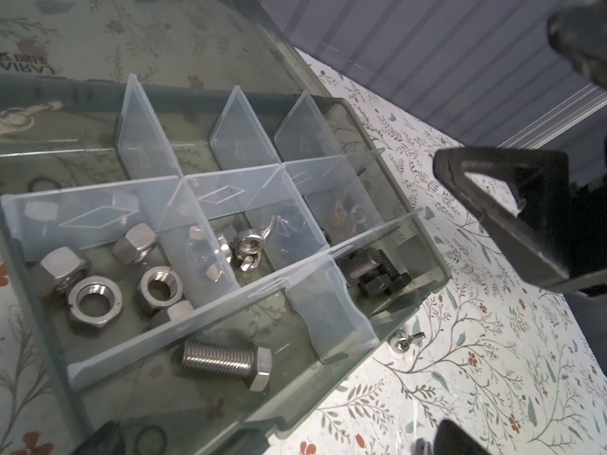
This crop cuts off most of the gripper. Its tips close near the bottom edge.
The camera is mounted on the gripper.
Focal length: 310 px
How far is the grey-green plastic organizer case at 90,156 from the tool's pointing line, up or down, in the wrist camera image?

The TCP, moving up or down in the tool frame to center on the grey-green plastic organizer case at 90,156, needs to go 2.1 inches up.

Is the gripper more to the left than the grey-green plastic organizer case at 90,156 is? Answer yes or no.

No.

What horizontal-and-vertical displacement aligns the gripper with the shiny silver nut at 133,247?

To line the gripper up with the shiny silver nut at 133,247, it should move 3.0 inches left and 0.7 inches up.

Measured only along the gripper's pointing direction, how far away from the fingertips is the grey-green plastic organizer case at 90,156?

In the gripper's forward direction, the gap from the tips to the grey-green plastic organizer case at 90,156 measures 5.6 inches.

